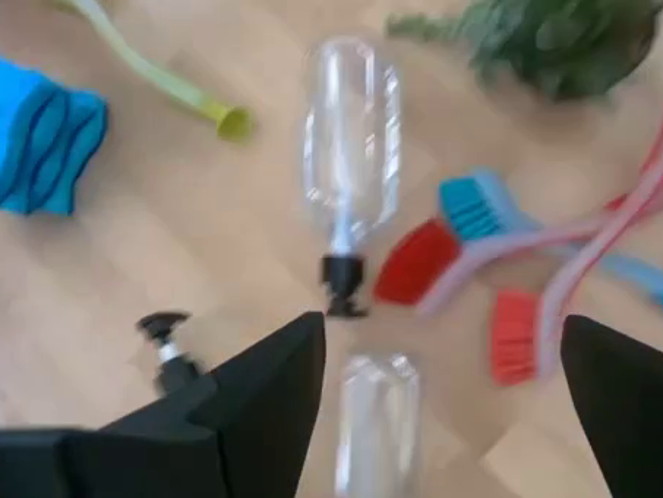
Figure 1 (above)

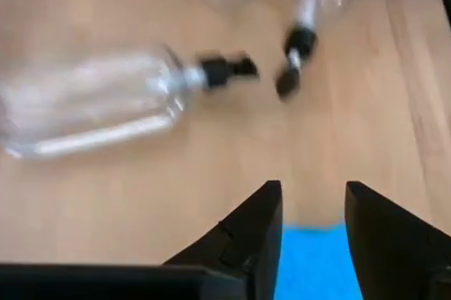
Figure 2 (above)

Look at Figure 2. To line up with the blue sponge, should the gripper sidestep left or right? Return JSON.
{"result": "right"}
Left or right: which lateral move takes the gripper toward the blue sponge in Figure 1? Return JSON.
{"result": "left"}
